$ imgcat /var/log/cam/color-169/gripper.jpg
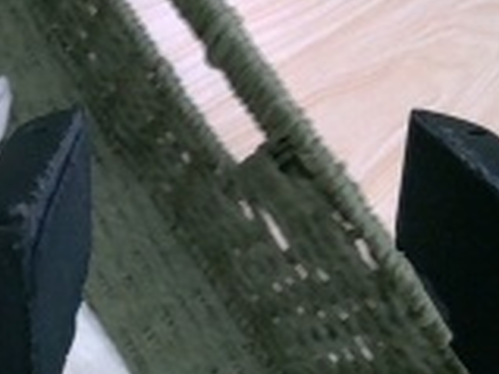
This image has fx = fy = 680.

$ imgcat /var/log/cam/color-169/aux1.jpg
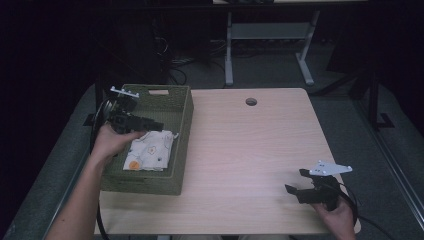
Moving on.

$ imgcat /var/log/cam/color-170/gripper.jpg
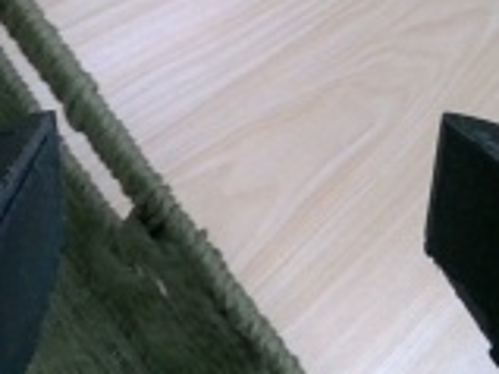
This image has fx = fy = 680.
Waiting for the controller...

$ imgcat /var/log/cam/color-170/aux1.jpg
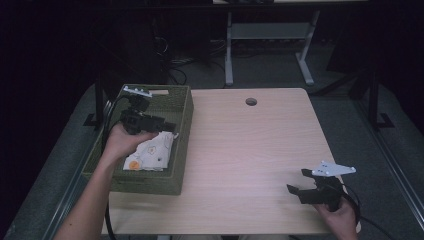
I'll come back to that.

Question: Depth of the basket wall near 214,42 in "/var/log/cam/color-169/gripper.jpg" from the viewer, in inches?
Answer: roughly 7.3 inches

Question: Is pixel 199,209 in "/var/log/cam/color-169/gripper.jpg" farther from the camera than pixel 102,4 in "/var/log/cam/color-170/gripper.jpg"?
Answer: nope

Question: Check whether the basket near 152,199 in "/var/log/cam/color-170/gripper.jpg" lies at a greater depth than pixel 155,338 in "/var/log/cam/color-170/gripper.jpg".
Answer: nope

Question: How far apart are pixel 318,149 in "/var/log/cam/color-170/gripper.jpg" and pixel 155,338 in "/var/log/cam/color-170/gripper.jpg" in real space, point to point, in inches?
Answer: roughly 5.5 inches

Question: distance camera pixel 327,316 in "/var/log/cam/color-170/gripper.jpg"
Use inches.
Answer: roughly 12.3 inches

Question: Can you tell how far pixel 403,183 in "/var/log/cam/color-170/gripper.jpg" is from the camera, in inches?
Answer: roughly 13.9 inches

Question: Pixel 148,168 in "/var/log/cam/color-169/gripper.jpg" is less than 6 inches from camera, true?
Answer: nope

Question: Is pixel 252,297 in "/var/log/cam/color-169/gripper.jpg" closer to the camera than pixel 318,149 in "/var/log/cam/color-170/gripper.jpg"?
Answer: yep

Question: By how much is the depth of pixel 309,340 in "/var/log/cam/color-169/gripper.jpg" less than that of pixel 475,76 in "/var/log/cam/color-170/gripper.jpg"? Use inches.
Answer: 6.4 inches

